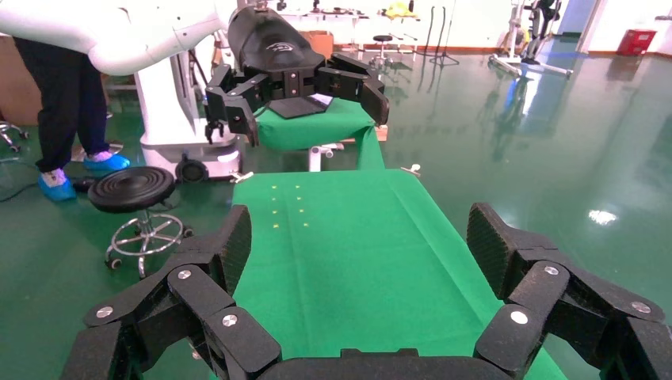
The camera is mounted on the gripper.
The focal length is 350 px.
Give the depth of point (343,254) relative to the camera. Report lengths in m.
Approx. 0.768 meters
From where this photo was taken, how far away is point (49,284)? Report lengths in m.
Approx. 1.318 meters
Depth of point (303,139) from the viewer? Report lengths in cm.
Approx. 149.0 centimeters
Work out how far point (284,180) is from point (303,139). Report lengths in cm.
Approx. 50.2 centimeters
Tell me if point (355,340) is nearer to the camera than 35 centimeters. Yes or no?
No
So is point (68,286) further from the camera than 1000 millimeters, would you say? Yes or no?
Yes
